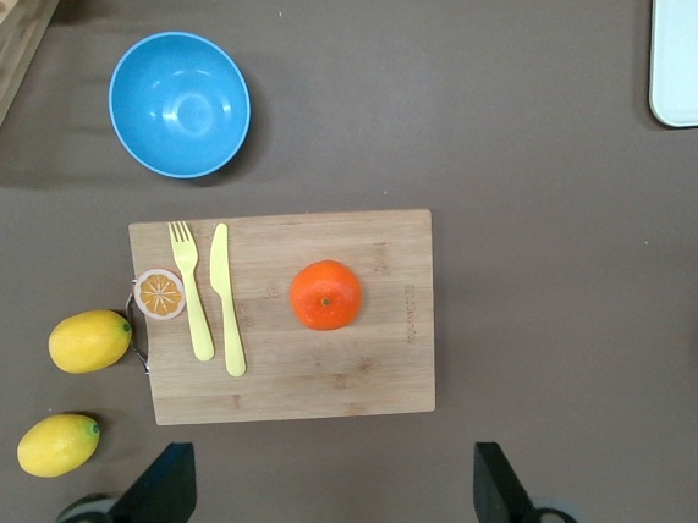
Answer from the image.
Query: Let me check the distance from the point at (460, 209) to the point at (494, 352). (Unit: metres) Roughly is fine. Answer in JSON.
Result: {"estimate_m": 0.18}
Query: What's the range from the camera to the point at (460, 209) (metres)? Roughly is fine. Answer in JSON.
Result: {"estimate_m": 0.53}
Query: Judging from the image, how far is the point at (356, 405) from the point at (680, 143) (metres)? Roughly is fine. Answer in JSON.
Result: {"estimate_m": 0.47}
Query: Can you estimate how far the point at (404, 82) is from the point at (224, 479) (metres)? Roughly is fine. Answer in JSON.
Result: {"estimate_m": 0.51}
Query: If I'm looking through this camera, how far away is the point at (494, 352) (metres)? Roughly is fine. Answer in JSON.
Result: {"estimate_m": 0.55}
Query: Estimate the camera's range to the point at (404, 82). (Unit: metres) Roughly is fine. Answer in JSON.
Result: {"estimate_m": 0.51}
